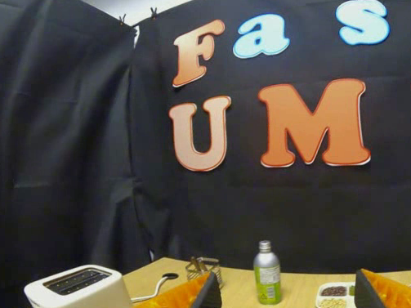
**Question:** Of the point at (364,128) and the point at (213,97), which is a longer way from the camera?
A. the point at (364,128) B. the point at (213,97)
**Answer:** B. the point at (213,97)

**Question:** The point at (81,63): more than 0.5 meters from the lens or not?
A. Yes B. No
**Answer:** A. Yes

**Question:** Please determine how far apart the point at (213,97) and the point at (247,210) are.
A. 1.13 meters B. 0.52 meters C. 0.24 meters D. 0.11 meters
**Answer:** B. 0.52 meters

**Question:** What depth does the camera see the point at (225,305) at?
A. 0.26 meters B. 1.26 meters C. 0.57 meters
**Answer:** C. 0.57 meters

**Question:** What is the distance between the camera and the point at (247,210)?
A. 0.10 meters B. 0.95 meters C. 0.21 meters D. 0.45 meters
**Answer:** B. 0.95 meters

